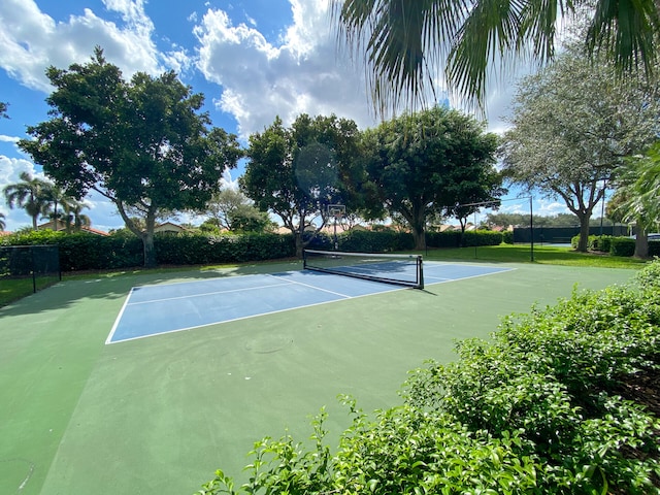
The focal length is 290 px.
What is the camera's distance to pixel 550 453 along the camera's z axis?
1.35m

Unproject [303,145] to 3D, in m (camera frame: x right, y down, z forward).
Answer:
(-1.61, -6.24, 17.67)

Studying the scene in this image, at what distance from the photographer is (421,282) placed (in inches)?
321

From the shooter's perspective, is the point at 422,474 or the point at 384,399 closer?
the point at 422,474

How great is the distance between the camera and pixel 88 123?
1411cm

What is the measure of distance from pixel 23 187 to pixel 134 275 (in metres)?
31.8

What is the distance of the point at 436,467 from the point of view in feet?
3.58

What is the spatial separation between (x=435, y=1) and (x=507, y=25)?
3.82 ft

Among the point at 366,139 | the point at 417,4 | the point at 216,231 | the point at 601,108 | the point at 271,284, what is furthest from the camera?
the point at 216,231

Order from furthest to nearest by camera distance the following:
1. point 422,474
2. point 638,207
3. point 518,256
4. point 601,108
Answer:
point 518,256 > point 601,108 > point 638,207 > point 422,474

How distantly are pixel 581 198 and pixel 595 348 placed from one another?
890 inches

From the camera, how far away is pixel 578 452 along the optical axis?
1306 millimetres

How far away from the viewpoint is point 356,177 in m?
19.2

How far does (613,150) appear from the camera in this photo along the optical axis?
13.6m

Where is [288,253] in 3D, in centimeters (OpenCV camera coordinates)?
(-281, 38, 1934)

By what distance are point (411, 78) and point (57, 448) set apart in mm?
4055

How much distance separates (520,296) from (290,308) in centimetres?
566

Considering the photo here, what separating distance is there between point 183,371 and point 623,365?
4.29 meters

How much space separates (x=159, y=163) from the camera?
46.8 ft

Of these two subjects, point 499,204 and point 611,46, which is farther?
point 499,204

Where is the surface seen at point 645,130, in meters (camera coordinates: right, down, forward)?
(12.67, -4.71, 11.57)

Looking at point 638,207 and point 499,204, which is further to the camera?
point 499,204

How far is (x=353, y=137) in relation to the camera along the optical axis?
62.2 ft
